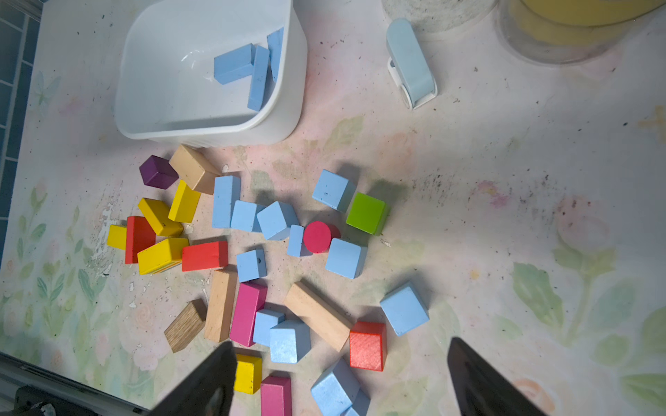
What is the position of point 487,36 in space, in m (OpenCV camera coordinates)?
(0.147, -0.163, 0.228)

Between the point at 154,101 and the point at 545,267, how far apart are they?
1.633 feet

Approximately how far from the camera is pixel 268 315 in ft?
0.84

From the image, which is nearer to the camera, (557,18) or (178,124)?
(557,18)

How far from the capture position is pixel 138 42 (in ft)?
0.99

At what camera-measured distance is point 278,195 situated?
0.933 ft

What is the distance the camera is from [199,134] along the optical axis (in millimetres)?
250

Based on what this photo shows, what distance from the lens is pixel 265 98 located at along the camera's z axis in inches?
11.84

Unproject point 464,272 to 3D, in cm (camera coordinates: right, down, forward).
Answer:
(11.7, 4.8, 21.3)

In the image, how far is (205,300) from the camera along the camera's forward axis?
30.4 centimetres

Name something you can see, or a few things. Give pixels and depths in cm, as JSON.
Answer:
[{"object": "pink bars", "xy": [246, 313], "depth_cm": 26.4}, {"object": "red cylinder", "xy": [319, 236], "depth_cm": 22.9}, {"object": "bare-wood block", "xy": [194, 169], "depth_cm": 29.3}, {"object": "long blue brick", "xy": [226, 201], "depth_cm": 29.0}, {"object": "lone blue cube", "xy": [404, 309], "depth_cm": 19.8}]

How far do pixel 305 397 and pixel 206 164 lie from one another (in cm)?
28.2

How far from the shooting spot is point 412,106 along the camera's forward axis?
0.23 meters

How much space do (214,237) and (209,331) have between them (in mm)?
106

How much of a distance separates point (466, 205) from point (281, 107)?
0.20 m

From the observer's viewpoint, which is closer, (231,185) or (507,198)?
(507,198)

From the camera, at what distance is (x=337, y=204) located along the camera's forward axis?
227 millimetres

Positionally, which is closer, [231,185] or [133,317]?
[231,185]
